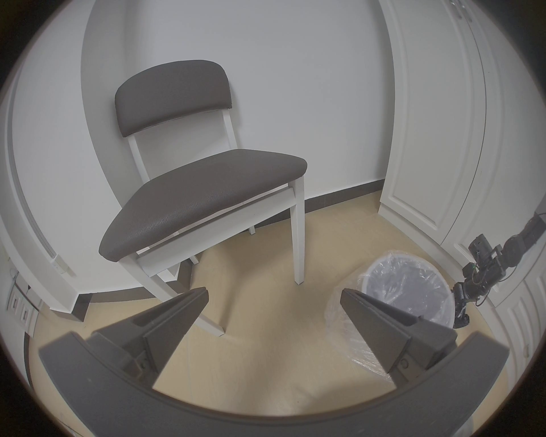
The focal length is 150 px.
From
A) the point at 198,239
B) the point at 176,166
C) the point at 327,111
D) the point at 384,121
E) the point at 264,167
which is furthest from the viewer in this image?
the point at 384,121

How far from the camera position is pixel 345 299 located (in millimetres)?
80

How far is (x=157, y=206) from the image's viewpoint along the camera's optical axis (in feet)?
0.631

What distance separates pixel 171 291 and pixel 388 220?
994 mm

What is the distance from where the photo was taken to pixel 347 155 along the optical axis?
750 mm

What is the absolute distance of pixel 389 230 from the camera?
0.659 metres

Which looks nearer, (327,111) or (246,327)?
(246,327)

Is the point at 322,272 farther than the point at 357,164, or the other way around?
the point at 357,164

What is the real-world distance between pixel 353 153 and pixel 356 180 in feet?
0.627

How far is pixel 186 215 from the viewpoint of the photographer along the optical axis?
174mm

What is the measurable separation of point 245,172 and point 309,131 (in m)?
0.543

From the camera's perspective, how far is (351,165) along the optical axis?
793 millimetres

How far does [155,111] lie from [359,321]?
0.612 metres

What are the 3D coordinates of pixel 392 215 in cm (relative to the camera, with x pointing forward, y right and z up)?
(67.2, 65.3, 2.4)

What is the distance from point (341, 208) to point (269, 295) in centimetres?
66.8

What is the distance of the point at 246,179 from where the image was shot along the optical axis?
218 millimetres

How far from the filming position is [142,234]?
14.9cm

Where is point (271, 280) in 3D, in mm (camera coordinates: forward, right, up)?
(552, -9, -239)

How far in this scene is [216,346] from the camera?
14.26 inches

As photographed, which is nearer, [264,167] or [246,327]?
[264,167]

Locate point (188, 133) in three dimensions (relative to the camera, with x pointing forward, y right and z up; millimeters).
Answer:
(466, -329, 332)

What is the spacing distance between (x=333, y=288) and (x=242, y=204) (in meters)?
0.455

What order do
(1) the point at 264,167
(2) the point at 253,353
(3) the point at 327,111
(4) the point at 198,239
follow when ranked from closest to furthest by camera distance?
(4) the point at 198,239
(1) the point at 264,167
(2) the point at 253,353
(3) the point at 327,111
